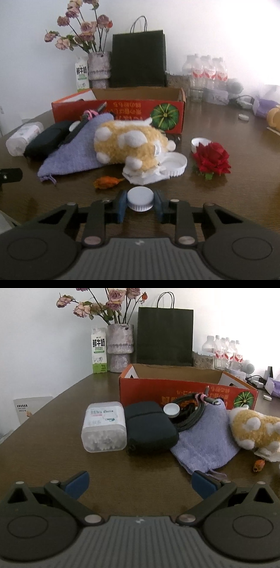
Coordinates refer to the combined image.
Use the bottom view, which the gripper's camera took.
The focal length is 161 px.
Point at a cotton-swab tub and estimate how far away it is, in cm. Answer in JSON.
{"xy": [104, 428], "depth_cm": 21.6}
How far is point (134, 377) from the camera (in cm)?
46.7
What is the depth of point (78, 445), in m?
0.248
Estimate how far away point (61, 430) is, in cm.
28.7
